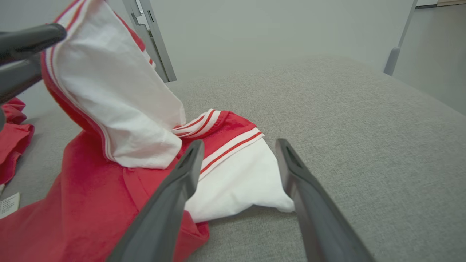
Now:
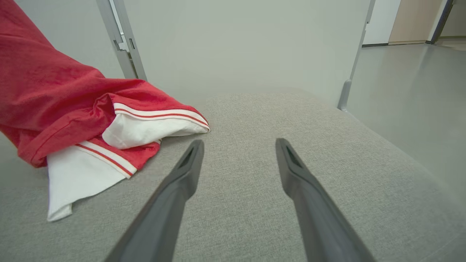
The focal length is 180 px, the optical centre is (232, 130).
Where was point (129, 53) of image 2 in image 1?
[149, 31]
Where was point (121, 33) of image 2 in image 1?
[139, 5]
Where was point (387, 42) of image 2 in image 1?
[436, 3]
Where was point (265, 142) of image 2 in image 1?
[316, 123]
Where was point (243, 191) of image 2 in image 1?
hidden
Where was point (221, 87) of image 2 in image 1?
[247, 61]
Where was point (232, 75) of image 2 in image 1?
[260, 46]
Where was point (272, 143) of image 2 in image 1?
[325, 123]
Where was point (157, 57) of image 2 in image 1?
[178, 30]
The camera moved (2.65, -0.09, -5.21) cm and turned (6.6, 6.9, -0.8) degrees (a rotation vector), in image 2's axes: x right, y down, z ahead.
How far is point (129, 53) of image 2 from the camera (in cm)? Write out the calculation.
Same point in image 1: (149, 31)
Lens distortion: small
With the camera's turn undone = (149, 31) rotated by (-6.6, -6.9, 0.8) degrees = (128, 50)
Disparity in y = 50 − 53 = -3 px, too small to triangulate
Estimated depth ≈ 66.7 cm
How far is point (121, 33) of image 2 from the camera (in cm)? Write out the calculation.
Same point in image 1: (139, 5)
Lens distortion: small
With the camera's turn undone = (139, 5) rotated by (-6.6, -6.9, 0.8) degrees = (119, 25)
Disparity in y = 25 − 33 = -8 px, too small to triangulate
Estimated depth ≈ 62.1 cm
